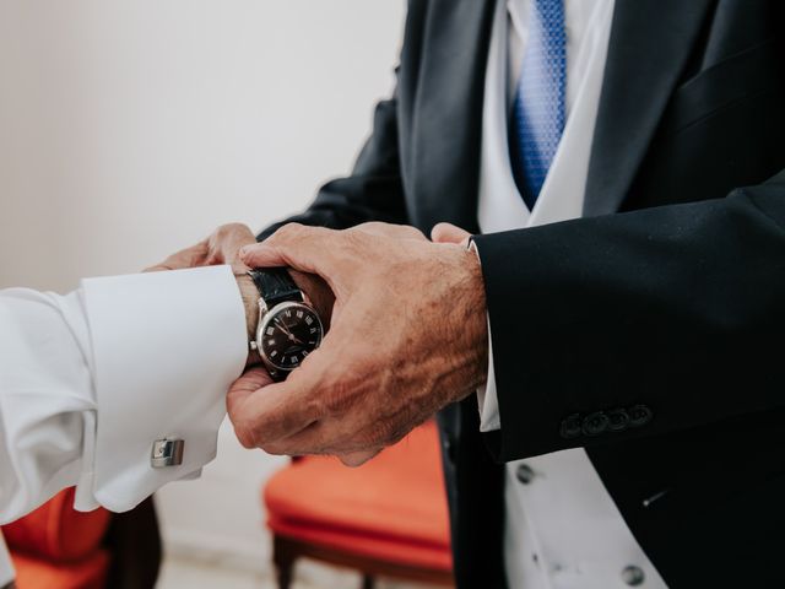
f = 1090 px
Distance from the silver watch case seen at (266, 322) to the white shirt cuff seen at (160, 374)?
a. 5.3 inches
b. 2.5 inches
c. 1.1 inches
b
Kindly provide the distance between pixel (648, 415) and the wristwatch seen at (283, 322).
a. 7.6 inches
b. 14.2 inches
a
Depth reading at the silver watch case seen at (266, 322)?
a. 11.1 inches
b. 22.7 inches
b
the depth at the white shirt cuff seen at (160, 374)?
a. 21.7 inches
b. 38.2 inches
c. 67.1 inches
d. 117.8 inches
a
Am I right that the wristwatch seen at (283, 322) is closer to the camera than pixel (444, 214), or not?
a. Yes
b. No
a
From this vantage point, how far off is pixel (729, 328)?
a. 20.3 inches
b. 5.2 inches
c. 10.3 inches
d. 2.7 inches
a
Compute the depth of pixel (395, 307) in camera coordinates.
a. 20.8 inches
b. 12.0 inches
a
